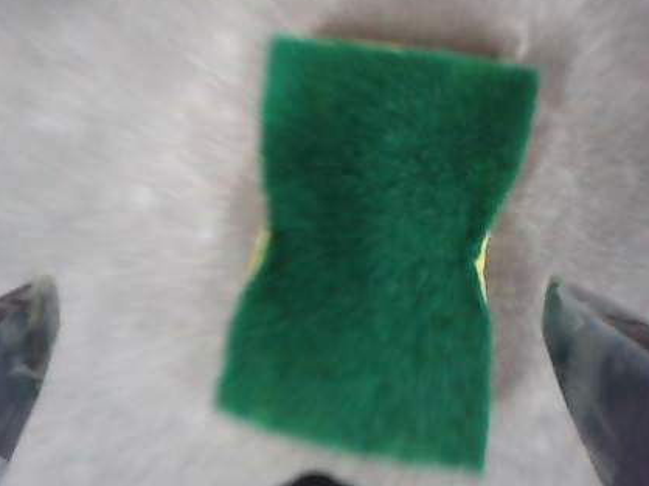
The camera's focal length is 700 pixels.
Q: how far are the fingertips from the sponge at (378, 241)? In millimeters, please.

I'd put it at 42 mm.

